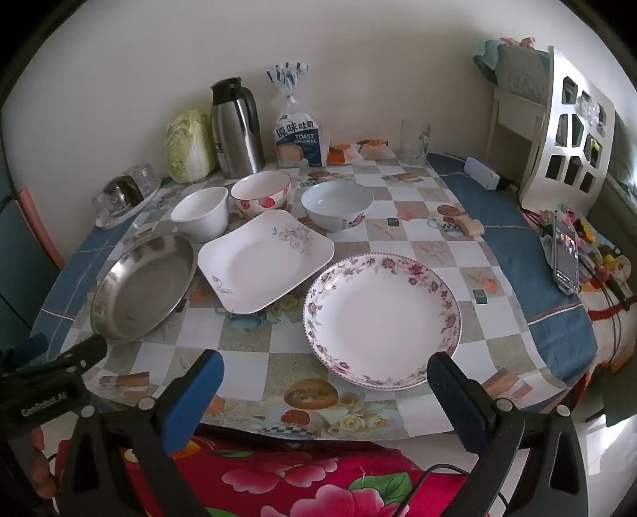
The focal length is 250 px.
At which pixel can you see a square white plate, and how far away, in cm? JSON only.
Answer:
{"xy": [264, 261], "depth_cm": 36.3}

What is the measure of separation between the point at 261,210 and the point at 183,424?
382mm

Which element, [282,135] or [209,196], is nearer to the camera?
[209,196]

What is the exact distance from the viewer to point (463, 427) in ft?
0.210

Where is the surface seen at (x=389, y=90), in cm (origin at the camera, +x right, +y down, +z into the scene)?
(18.5, -53.3, 51.4)

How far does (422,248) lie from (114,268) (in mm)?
563

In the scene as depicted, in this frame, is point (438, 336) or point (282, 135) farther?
point (282, 135)

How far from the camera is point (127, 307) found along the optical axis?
1.049ft

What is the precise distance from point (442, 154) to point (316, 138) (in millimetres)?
412

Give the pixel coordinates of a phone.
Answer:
[565,254]

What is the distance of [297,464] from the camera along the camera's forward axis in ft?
0.496

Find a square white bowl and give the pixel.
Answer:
(200, 214)

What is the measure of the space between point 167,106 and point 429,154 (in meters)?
0.841

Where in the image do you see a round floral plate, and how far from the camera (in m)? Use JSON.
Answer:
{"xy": [382, 320], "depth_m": 0.287}

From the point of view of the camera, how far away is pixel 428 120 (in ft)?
1.874

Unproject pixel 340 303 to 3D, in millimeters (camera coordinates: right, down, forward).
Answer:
(22, 29, 306)

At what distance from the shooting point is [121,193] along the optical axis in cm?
50.7

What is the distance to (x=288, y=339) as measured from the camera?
0.280 metres

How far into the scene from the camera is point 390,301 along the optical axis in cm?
30.5

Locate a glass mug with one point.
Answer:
(414, 141)

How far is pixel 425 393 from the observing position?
0.216 m

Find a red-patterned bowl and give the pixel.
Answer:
[261,191]

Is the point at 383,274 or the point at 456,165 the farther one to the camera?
the point at 456,165
